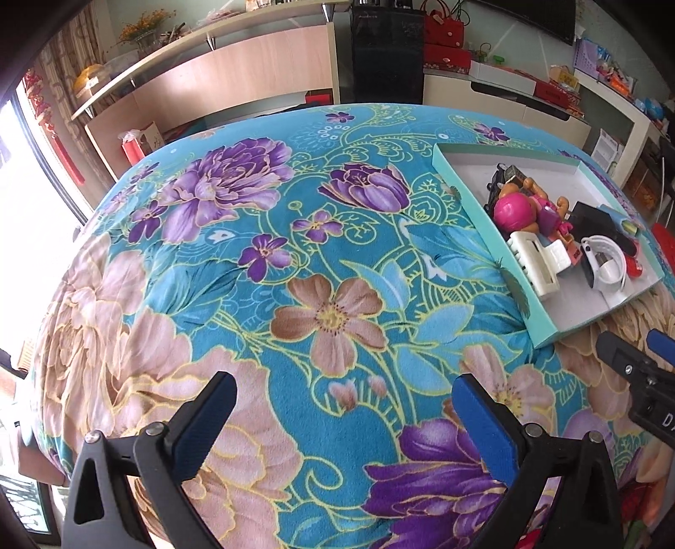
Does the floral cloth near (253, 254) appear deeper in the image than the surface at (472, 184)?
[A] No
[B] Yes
A
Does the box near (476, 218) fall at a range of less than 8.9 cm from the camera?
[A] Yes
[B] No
B
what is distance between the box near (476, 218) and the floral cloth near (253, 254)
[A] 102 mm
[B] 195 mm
B
